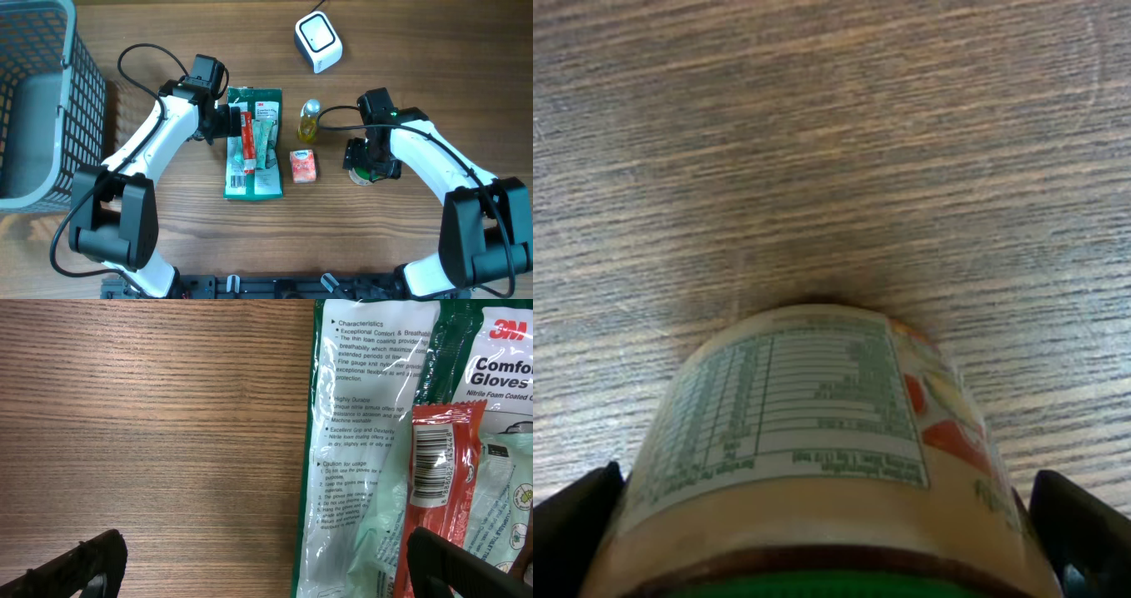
| horizontal and vertical end effector correction for the glove packet near 366,423 | Right 2.0 inches, then up 1.0 inches. |
| range to the glove packet near 366,423 | 5.3 inches. |
